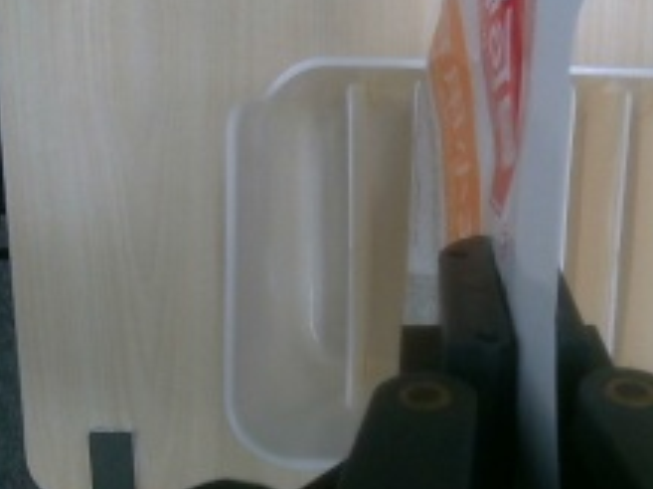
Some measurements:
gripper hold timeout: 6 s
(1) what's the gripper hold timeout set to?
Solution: The gripper hold timeout is 6 s.
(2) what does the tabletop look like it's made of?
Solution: It looks like light wood or a wood-effect laminate.
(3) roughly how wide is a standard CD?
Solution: A standard CD is about 12 cm across.
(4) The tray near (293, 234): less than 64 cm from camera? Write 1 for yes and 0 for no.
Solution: 1
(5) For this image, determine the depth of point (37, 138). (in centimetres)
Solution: Roughly 31.8 cm
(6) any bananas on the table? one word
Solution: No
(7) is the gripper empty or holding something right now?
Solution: It's holding a thin white item with red and orange printing.
